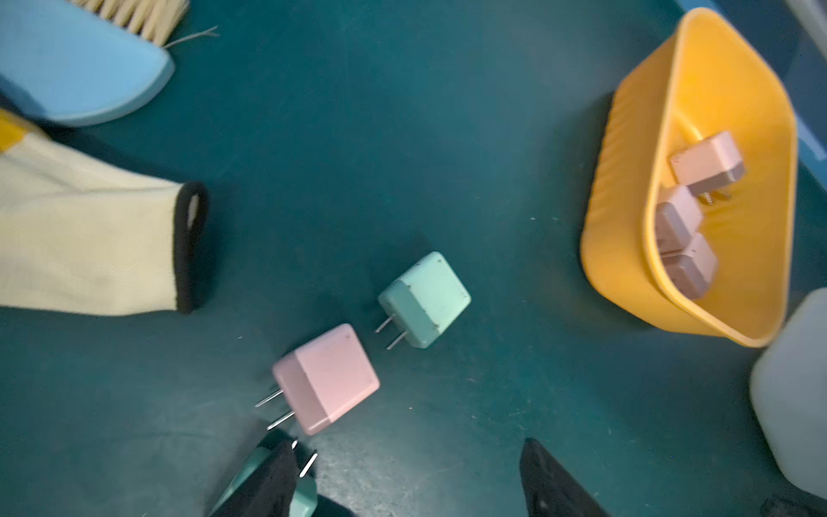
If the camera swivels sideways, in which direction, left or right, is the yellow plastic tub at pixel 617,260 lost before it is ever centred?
left
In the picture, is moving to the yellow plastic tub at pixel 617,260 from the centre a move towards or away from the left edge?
away from
